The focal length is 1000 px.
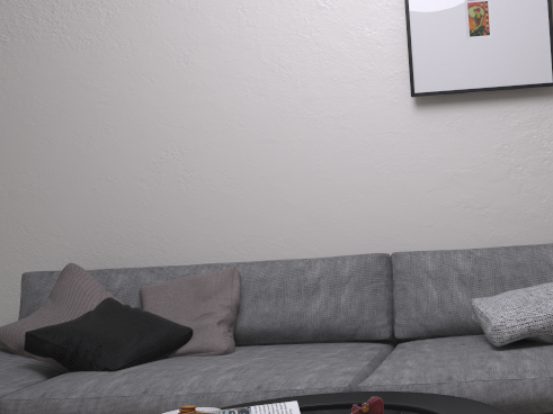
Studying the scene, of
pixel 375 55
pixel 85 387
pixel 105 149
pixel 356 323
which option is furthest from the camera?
pixel 105 149

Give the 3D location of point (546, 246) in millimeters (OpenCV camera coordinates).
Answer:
(991, 149, 3586)

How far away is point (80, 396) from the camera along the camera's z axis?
3144 millimetres

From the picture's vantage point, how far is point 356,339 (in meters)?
3.70

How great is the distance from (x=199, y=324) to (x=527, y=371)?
4.25 feet

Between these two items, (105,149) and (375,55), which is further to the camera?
(105,149)

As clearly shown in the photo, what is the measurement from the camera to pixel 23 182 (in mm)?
4434

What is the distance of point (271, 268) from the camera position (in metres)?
3.82

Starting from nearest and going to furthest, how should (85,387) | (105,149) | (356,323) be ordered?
(85,387)
(356,323)
(105,149)

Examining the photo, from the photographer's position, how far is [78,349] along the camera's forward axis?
3.44m

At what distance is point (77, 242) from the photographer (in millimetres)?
4377

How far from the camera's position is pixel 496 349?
3.13 meters

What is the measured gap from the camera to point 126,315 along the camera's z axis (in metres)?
3.63

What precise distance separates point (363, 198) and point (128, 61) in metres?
1.14

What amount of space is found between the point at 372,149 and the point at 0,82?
5.31ft

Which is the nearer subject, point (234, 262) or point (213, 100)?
point (234, 262)

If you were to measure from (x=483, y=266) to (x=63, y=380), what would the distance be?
58.6 inches

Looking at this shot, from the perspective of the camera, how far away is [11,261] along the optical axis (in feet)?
14.6

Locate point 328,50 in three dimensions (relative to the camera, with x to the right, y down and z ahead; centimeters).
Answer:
(21, -64, 407)

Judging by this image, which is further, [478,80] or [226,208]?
[226,208]

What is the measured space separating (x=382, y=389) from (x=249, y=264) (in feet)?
3.63

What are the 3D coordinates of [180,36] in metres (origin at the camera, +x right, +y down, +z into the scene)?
(-0.39, -0.71, 4.23)

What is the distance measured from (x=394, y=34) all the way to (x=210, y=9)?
778mm
